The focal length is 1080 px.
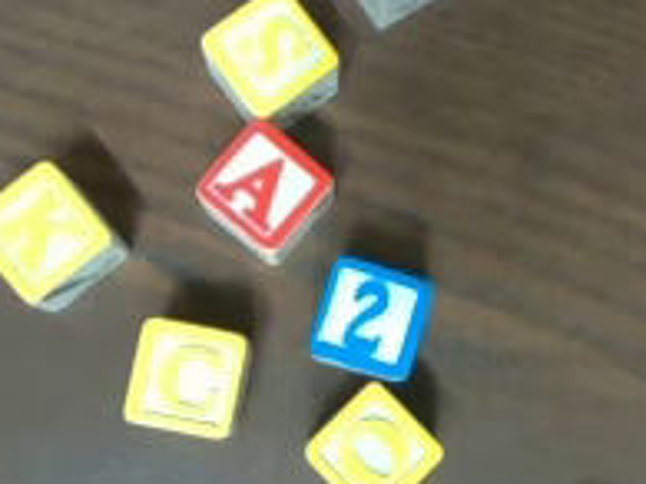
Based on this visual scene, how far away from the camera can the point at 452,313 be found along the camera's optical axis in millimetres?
339

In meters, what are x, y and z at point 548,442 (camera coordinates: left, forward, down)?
(-0.072, 0.333, 0.063)

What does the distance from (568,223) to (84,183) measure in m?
0.15

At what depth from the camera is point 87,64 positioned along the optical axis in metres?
0.35

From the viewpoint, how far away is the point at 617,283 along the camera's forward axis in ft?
1.12

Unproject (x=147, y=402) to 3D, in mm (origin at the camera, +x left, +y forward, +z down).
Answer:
(48, 305, 45)

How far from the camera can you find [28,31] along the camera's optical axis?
0.35 metres

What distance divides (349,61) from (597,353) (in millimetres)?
123

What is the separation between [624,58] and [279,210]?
12.8 centimetres

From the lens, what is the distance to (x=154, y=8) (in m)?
0.35

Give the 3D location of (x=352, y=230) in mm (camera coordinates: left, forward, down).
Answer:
(-10, 343, -3)

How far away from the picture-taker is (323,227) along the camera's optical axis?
343 millimetres

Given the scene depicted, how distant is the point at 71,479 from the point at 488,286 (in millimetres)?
142

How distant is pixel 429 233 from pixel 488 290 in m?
0.03

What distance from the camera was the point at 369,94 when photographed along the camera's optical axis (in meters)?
0.35

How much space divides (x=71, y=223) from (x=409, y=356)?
0.336ft

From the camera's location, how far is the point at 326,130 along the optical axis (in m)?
0.35

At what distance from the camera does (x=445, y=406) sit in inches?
13.17
